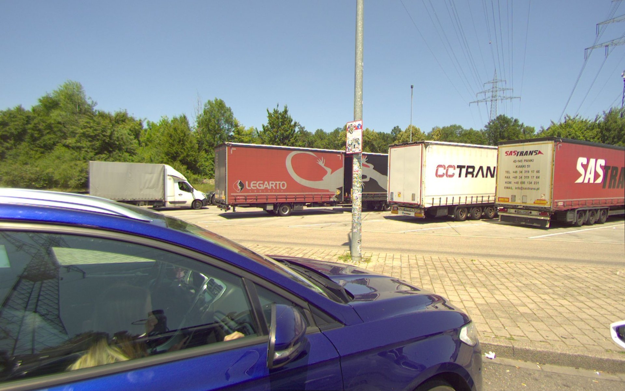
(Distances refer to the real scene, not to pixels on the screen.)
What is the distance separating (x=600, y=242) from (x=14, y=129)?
5264 cm

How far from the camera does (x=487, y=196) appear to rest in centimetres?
1863

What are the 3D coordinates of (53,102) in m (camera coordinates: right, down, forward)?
(-35.44, -12.39, 43.40)

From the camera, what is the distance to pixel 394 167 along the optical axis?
17377 mm

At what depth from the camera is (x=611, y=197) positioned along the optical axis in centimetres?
1773

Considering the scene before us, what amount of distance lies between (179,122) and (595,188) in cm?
4371

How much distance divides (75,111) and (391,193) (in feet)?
147

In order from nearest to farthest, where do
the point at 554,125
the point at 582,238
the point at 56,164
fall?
the point at 582,238
the point at 56,164
the point at 554,125

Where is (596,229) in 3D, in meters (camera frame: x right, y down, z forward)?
(12.28, 1.31, 13.96)

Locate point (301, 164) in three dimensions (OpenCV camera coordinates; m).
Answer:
(-0.79, -1.94, 19.64)

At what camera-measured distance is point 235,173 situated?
17.6 m

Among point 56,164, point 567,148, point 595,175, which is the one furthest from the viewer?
point 56,164

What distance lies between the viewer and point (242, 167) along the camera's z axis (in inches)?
699

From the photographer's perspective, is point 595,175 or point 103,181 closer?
point 595,175

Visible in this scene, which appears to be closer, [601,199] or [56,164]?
[601,199]

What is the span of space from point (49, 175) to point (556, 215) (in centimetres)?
3703

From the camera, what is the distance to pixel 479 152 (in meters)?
18.0

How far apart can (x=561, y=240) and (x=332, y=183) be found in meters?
12.5

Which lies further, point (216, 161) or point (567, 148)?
point (216, 161)

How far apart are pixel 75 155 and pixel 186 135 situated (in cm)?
1173

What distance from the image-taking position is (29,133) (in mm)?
37936

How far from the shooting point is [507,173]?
51.9 feet

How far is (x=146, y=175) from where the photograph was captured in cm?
2171
